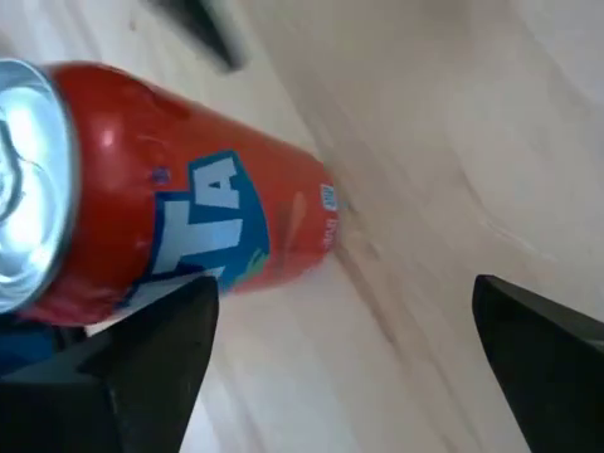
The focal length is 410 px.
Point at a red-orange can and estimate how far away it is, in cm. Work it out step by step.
Position in the image: (150, 215)
Edge pixels: (123, 304), (136, 79)
Span in the image = √((136 − 123)² + (304 − 79)²) = 225 px
True span ≈ 5.0 cm
Distance from the camera = focal length × true span / span in the image = 410 × 5.0 / 225 = 9.1 cm
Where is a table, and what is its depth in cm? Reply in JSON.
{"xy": [515, 139], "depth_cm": 15.4}
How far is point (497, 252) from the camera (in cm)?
15.5
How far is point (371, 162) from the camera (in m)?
0.18
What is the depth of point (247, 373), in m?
0.20
